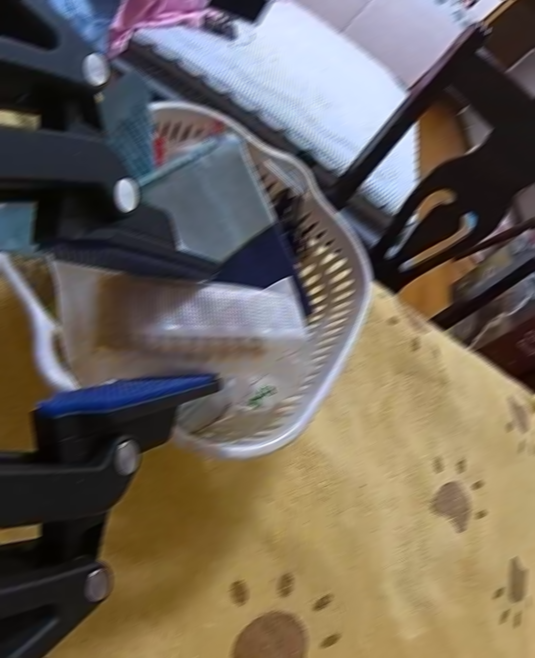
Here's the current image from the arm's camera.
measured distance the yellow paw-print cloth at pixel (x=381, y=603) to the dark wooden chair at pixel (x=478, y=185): 0.65 metres
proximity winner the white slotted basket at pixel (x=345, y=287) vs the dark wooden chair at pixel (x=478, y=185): the white slotted basket
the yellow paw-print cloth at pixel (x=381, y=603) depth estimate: 0.21 metres
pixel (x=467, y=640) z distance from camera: 0.22 metres
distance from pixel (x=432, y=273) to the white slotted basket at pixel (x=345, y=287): 2.01 metres
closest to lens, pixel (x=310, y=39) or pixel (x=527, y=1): pixel (x=310, y=39)
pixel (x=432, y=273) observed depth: 2.06 metres
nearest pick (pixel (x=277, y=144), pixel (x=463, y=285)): pixel (x=277, y=144)
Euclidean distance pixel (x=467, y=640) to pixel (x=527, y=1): 5.99 metres
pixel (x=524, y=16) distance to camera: 3.44 metres
